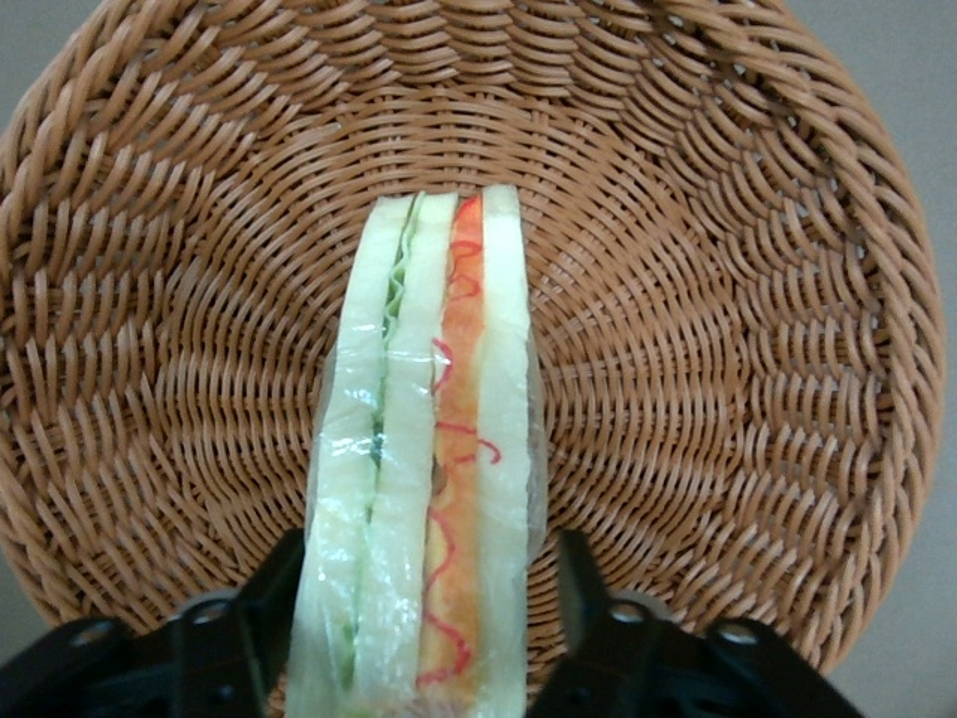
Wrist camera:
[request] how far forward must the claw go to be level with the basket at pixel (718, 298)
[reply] about 2.1 inches
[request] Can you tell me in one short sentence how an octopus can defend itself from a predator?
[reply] It can squirt a cloud of ink and swim away.
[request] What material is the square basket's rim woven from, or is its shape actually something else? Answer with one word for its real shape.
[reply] Round
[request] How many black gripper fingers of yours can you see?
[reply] Two fingers
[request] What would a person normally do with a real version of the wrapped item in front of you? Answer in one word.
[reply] Eat
